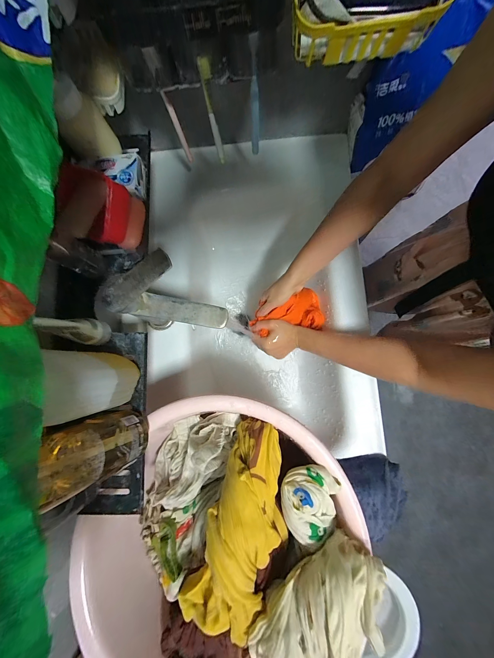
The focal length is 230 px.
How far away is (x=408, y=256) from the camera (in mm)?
495

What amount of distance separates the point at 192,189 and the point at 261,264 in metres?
0.250

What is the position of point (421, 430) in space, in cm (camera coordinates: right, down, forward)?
(88.9, 51.9, 116.7)

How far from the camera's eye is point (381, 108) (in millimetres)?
417

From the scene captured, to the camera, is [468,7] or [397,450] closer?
[468,7]

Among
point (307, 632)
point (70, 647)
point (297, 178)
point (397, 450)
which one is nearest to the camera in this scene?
point (307, 632)

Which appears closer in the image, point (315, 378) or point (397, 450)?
point (315, 378)

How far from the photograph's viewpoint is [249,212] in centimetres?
60.1

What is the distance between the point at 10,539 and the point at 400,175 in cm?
51.2

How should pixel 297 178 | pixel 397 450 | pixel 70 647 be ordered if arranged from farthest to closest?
pixel 397 450
pixel 297 178
pixel 70 647

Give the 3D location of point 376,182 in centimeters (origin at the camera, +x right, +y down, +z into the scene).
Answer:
(18.9, -21.5, 33.5)

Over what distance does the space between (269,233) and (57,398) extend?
581 mm

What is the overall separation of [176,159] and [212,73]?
26.5 cm

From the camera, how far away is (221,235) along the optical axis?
23.75 inches

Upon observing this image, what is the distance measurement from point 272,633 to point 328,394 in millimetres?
339

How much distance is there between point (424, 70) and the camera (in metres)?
0.377

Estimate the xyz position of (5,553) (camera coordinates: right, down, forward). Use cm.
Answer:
(-11.9, 11.1, 11.3)

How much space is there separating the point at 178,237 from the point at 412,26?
0.492 metres

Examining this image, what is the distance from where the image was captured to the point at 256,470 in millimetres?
285

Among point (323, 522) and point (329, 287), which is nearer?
point (323, 522)

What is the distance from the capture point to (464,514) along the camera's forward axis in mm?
1038

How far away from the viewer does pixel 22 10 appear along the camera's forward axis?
0.141m

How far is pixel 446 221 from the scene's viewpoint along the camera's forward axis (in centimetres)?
46.8
